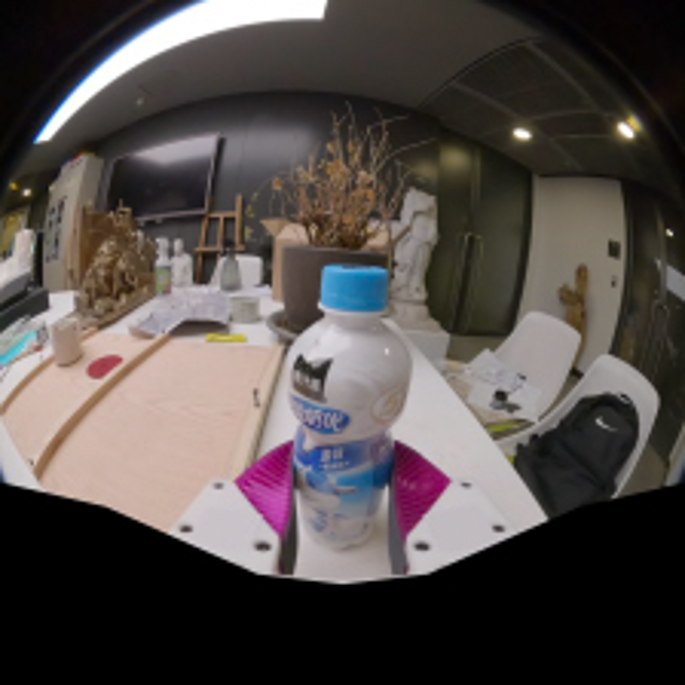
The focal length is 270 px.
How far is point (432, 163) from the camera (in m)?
2.30
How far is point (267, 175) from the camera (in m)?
2.13
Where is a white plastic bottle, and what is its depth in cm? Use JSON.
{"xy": [350, 371], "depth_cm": 9.3}
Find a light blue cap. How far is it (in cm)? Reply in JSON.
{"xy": [344, 285], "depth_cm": 9.4}
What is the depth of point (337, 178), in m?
0.52
